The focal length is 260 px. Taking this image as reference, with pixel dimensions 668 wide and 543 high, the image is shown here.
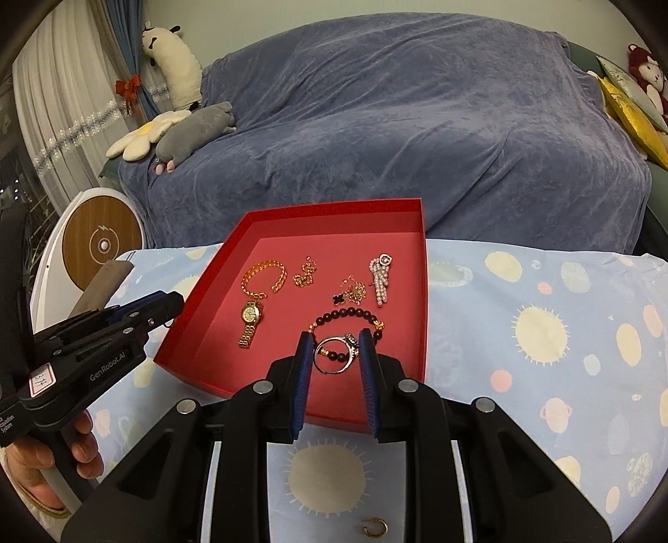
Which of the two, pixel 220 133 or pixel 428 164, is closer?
pixel 428 164

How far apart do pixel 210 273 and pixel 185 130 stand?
101.2 cm

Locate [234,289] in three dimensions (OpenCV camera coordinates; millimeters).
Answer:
(-127, 24, 311)

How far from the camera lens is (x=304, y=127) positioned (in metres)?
0.804

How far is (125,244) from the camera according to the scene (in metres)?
0.897

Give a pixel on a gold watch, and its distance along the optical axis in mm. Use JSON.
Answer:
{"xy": [251, 320], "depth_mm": 257}

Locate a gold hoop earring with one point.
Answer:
(375, 526)

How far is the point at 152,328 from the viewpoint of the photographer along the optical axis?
0.446ft

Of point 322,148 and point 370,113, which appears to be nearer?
point 322,148

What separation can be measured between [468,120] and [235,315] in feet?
2.542

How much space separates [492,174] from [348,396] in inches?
25.69

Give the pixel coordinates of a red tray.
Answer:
(418, 235)

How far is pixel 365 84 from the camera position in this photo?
2.646 ft

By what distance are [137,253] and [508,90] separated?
51.61 inches

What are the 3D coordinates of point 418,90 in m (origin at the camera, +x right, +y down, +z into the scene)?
(0.314, -0.677, 0.755)

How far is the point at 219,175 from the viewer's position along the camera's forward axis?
0.788 metres

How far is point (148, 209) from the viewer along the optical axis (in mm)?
959

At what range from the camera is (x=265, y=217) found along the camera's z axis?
1.134 ft

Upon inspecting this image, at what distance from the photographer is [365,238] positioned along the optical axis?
12.68 inches

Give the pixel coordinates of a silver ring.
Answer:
[336,355]

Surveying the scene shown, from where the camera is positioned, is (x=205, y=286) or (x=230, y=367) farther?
(x=205, y=286)
